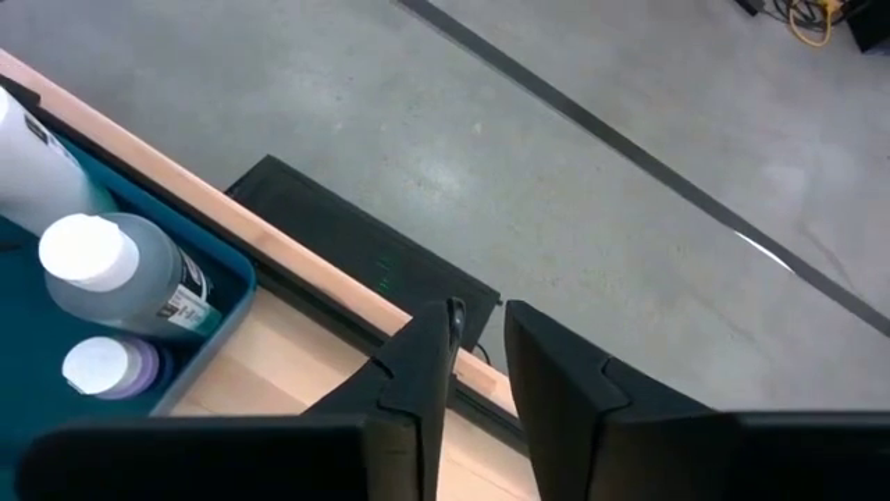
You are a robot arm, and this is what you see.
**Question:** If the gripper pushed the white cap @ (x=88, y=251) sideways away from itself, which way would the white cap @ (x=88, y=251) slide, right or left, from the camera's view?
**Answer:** left

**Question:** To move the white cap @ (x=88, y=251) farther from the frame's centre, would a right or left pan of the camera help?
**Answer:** right

